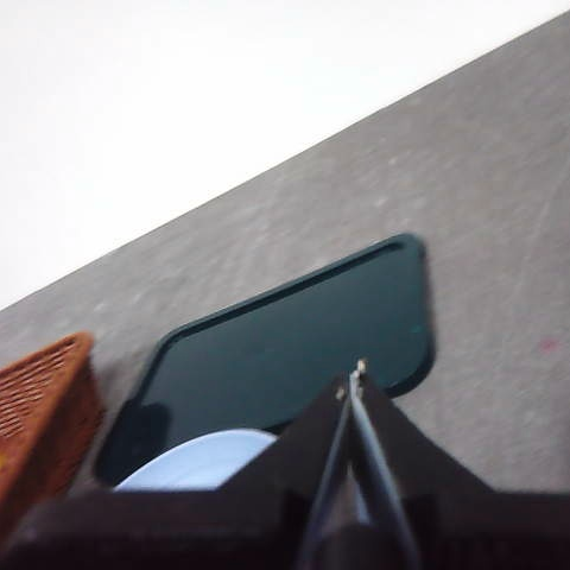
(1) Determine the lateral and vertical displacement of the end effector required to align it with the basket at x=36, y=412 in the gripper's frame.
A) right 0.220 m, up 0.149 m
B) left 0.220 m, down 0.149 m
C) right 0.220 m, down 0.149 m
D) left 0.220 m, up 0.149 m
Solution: B
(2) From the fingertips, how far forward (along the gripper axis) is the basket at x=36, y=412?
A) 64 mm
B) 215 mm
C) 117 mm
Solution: B
